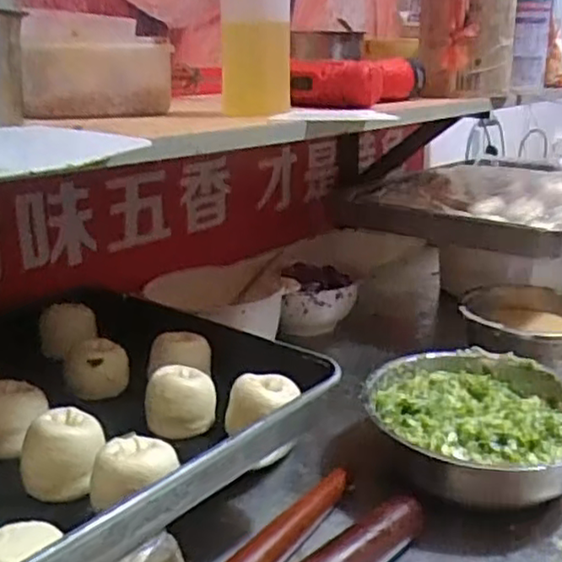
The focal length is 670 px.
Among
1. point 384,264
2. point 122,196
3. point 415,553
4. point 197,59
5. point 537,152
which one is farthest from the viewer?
point 537,152

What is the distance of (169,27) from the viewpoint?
0.921 metres

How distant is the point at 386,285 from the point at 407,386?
0.575 meters

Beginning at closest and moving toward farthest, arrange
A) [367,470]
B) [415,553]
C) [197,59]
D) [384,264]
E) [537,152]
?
[415,553]
[367,470]
[197,59]
[384,264]
[537,152]

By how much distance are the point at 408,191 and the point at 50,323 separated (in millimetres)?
759

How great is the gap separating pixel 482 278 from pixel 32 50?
77.0 cm

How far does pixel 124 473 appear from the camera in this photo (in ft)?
1.487

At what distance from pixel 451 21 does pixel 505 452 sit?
1.880 ft

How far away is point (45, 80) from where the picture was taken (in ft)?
1.977

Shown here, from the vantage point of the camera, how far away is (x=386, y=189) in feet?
4.135

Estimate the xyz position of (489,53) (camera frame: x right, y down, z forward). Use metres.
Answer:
(0.265, -0.289, 0.837)

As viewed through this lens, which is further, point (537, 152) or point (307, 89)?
point (537, 152)

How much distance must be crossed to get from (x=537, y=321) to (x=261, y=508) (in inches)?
20.90

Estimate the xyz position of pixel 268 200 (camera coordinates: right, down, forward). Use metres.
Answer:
(-0.020, -0.136, 1.135)

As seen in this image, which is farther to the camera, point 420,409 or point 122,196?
point 122,196

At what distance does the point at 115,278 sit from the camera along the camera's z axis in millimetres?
910

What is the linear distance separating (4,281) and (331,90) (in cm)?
43.3

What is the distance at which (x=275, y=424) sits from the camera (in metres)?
0.517

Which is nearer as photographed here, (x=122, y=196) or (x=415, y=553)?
(x=415, y=553)

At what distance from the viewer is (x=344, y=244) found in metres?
1.236

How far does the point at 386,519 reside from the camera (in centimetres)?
58.0

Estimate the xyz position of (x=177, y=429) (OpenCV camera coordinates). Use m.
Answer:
(-0.086, 0.125, 0.576)

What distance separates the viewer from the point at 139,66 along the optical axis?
0.635m
